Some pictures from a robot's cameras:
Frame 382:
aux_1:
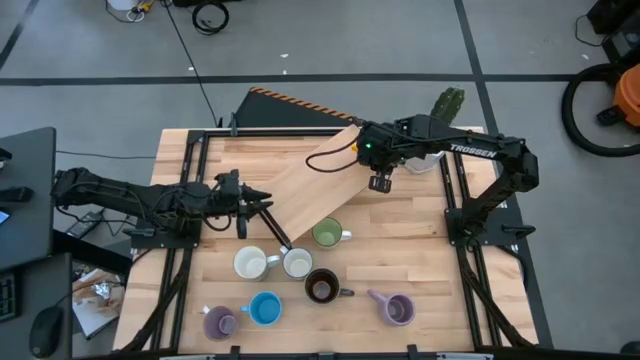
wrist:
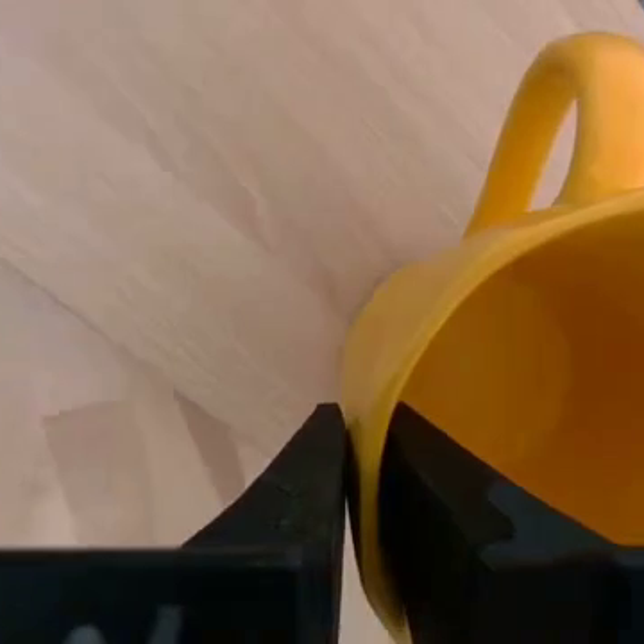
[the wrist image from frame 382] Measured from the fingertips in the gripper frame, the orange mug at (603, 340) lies 6.2 centimetres right, 0.1 centimetres up and 3.9 centimetres forward.
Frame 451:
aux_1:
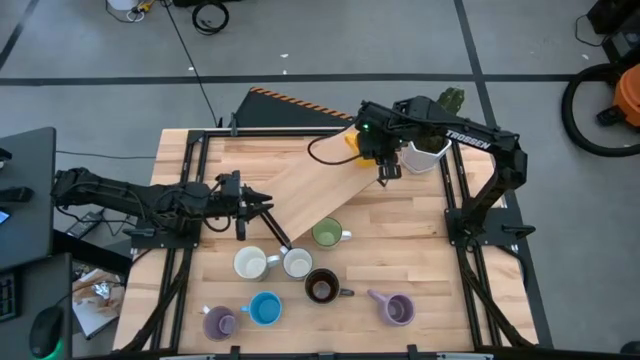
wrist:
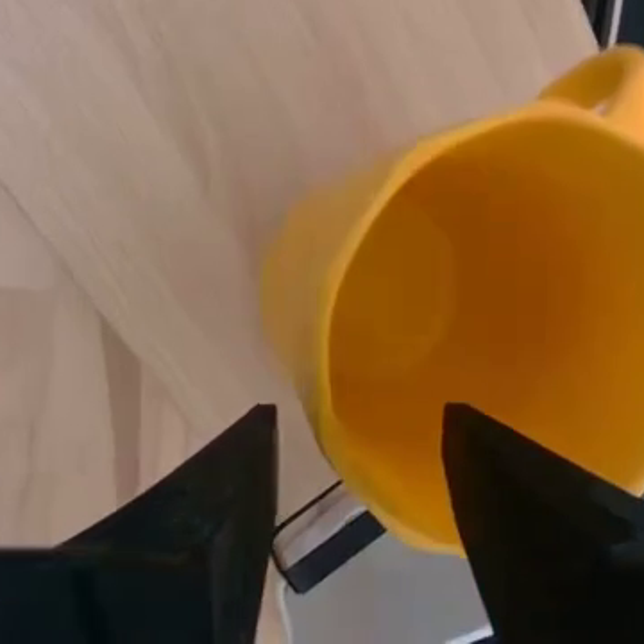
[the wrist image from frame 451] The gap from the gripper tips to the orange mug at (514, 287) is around 8.6 centimetres.
